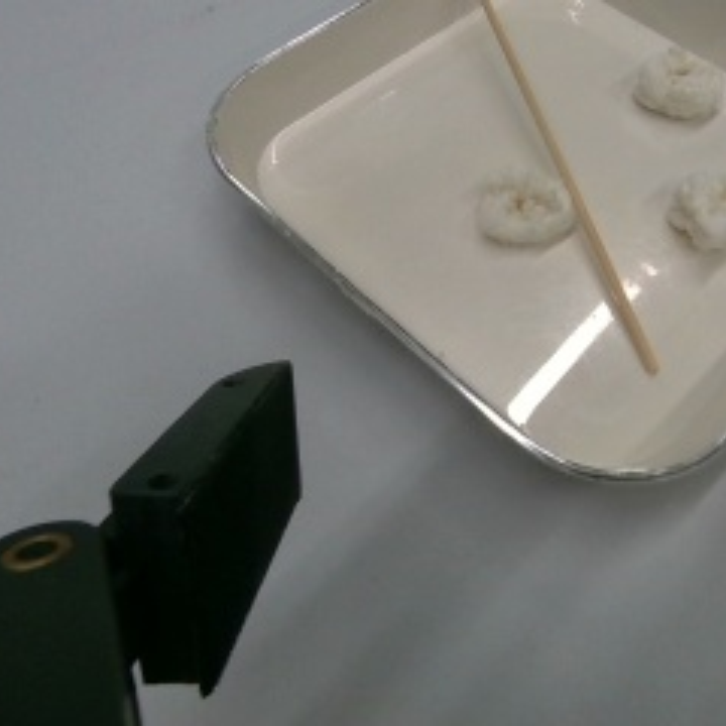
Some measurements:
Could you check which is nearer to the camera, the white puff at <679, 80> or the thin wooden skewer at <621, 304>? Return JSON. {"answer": "thin wooden skewer"}
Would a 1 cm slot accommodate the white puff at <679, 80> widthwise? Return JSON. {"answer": false}
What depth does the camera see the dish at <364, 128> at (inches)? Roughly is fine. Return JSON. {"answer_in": 7}
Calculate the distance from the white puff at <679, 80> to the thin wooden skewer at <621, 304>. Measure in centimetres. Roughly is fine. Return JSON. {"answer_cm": 7}
